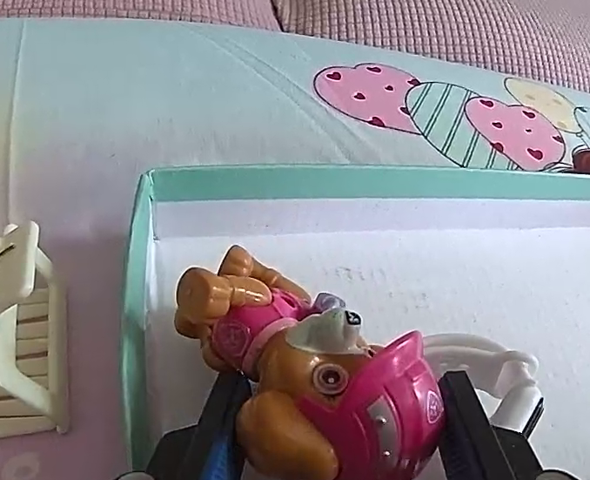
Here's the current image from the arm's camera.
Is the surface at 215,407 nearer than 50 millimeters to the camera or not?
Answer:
No.
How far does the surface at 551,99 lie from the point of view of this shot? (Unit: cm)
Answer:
Around 31.1 centimeters.
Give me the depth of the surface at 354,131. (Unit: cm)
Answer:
Around 23.8 centimeters.
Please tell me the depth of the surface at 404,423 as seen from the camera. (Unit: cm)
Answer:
Around 9.5 centimeters.
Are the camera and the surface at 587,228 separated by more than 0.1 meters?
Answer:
Yes.
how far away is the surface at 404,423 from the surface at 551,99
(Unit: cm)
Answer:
Around 29.0 centimeters.
